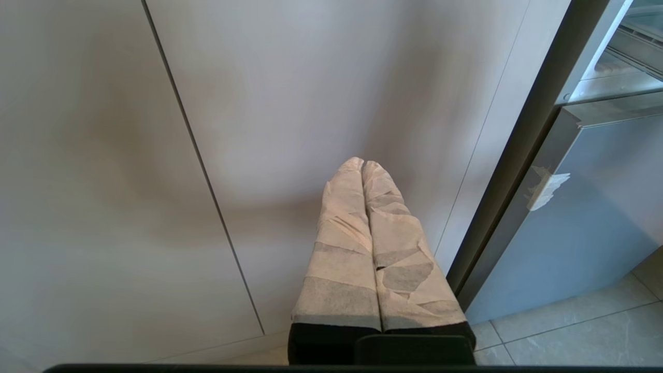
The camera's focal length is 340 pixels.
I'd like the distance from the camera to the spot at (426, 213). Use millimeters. Depth: 699mm.
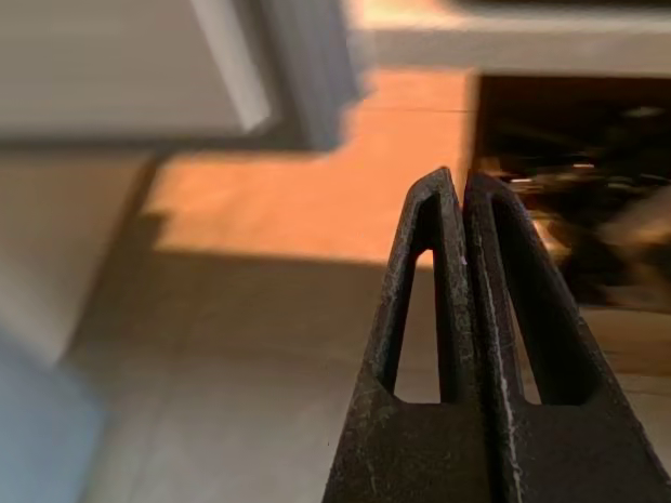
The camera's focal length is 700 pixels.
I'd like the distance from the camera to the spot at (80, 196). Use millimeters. Depth: 1179mm.
